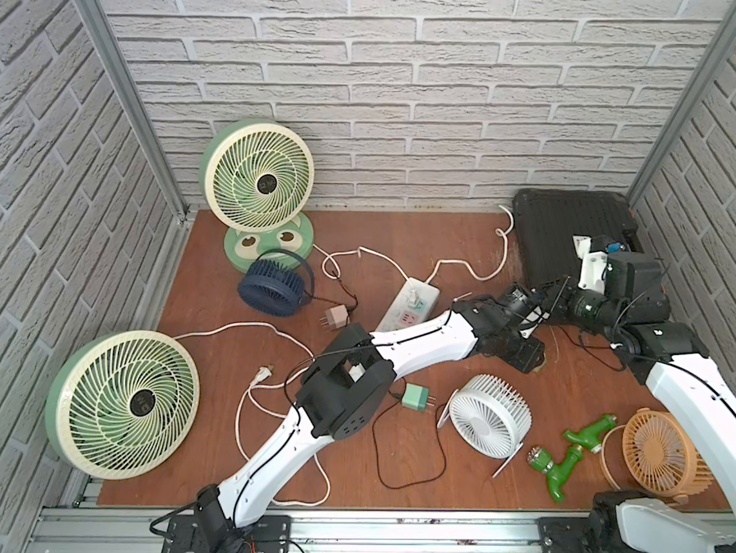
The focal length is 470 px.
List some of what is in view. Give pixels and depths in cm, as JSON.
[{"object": "white desk fan", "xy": [489, 416], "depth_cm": 76.7}, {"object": "navy blue desk fan", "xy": [271, 286], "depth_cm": 92.9}, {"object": "green fan at back", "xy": [258, 173], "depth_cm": 93.0}]
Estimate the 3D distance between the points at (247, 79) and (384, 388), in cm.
73.2
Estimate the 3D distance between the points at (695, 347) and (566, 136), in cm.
67.3
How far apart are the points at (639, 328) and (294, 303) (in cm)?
62.4
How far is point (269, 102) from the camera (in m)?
1.030
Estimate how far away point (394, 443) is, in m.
0.856
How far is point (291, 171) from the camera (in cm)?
97.4
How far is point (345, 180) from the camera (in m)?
1.192
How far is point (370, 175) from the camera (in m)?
1.180
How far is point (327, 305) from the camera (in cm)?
104.1
